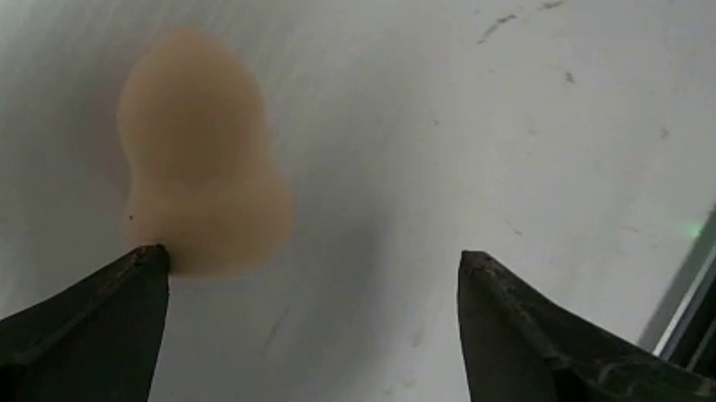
width across the round pale puff near (209,197) (cm): 3.6
the round pale puff near (209,197) range from camera (cm): 16.7
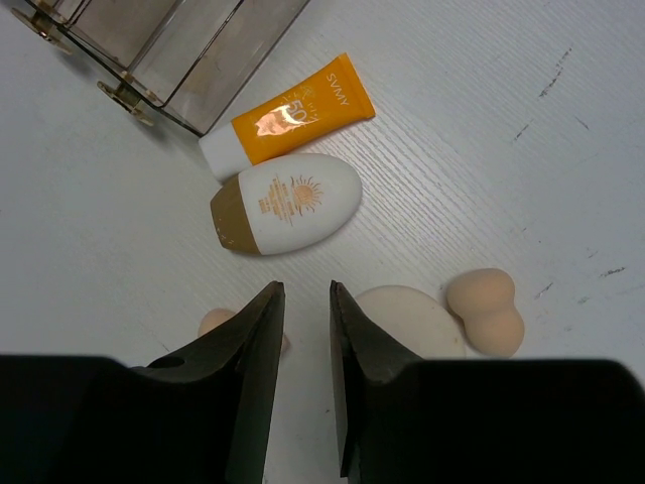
width across the white oval bottle (cm): 5.9
the white oval bottle range from camera (cm): 25.0
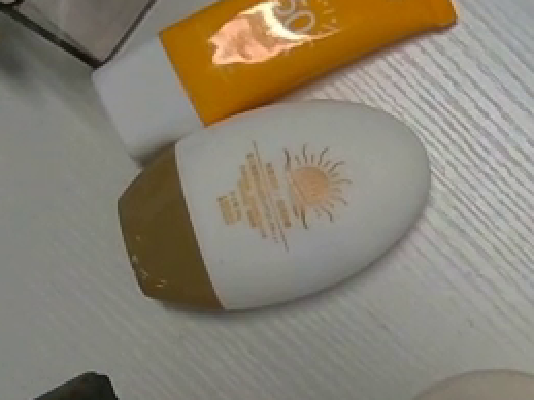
the white oval bottle range from camera (cm): 24.9
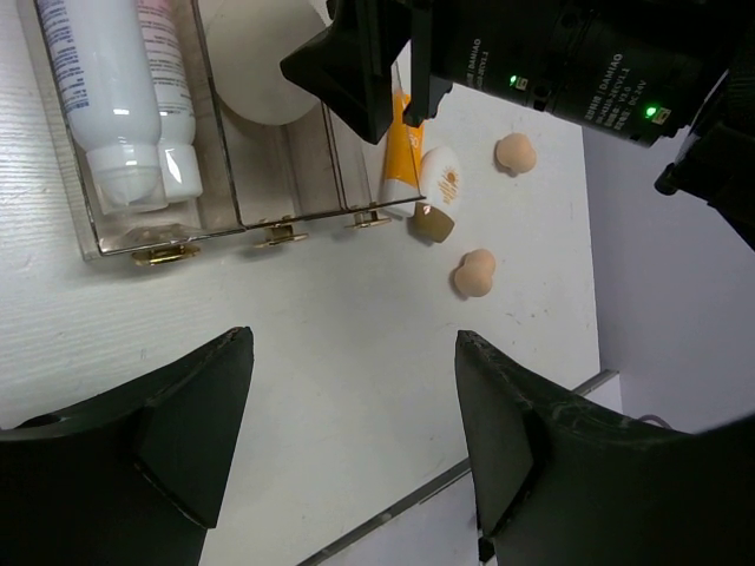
the round pale puff near (514,152) range from camera (cm): 52.4
